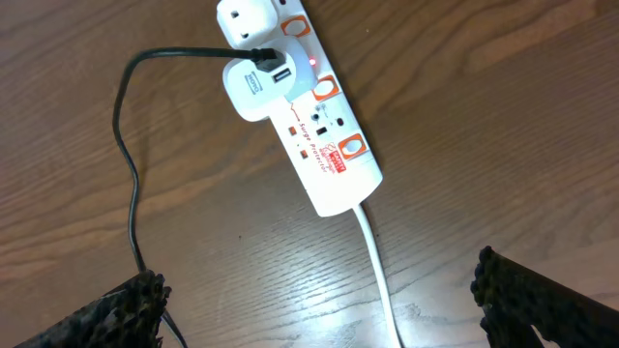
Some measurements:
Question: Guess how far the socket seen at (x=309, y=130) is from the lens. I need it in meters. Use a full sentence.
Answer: The depth of the socket seen at (x=309, y=130) is 0.27 m.

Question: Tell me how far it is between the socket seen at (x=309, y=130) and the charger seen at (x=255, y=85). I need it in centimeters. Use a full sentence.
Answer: The estimated distance from the charger seen at (x=255, y=85) to the socket seen at (x=309, y=130) is 6 cm.

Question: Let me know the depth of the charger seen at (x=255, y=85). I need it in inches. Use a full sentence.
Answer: The charger seen at (x=255, y=85) is at a depth of 9 in.

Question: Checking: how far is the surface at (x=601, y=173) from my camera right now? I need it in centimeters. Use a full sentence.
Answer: The estimated depth of the surface at (x=601, y=173) from the camera is 27 cm.

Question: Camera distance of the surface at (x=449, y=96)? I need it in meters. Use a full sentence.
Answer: Seen from the camera, the surface at (x=449, y=96) lies at a depth of 0.27 m.

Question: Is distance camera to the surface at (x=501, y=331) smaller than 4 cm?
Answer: no

